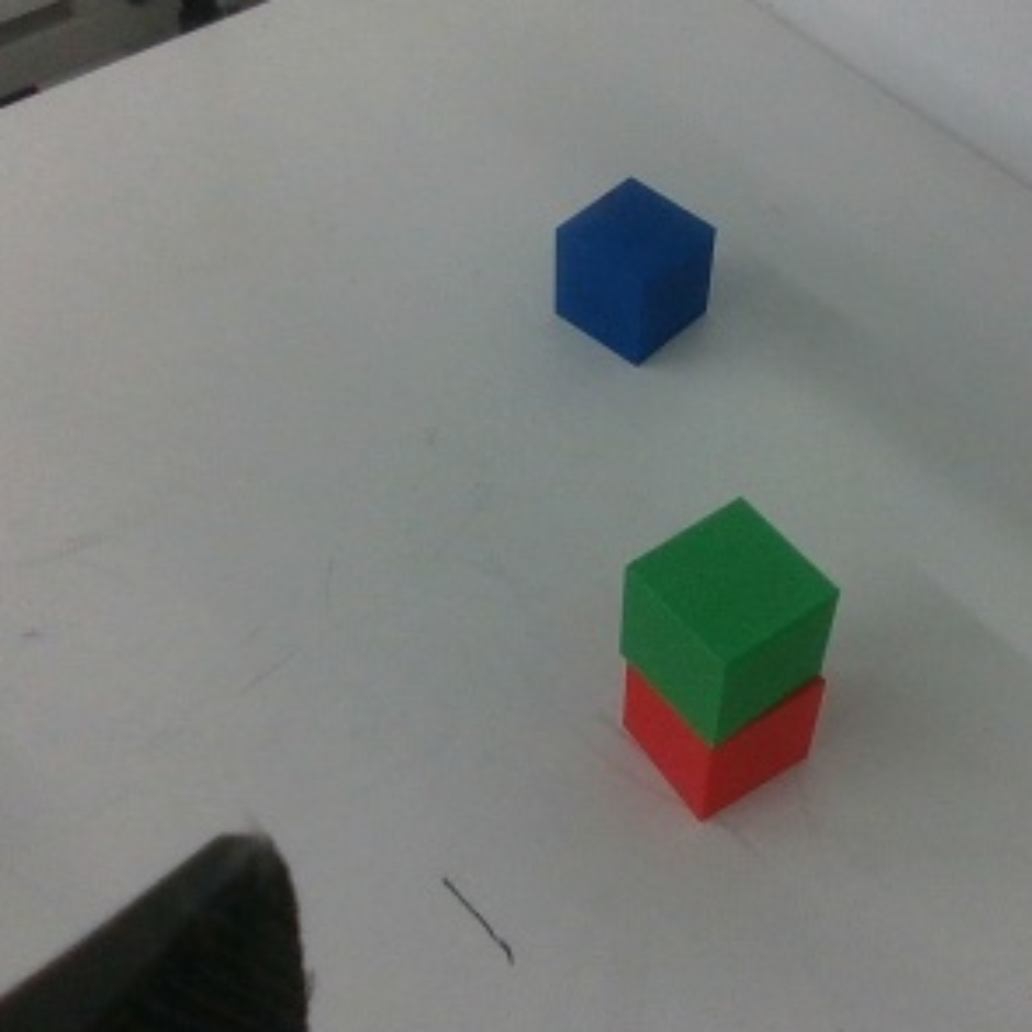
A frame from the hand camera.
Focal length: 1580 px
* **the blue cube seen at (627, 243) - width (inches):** 2.8
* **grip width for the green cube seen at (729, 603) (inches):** 2.6
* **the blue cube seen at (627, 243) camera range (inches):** 25.9
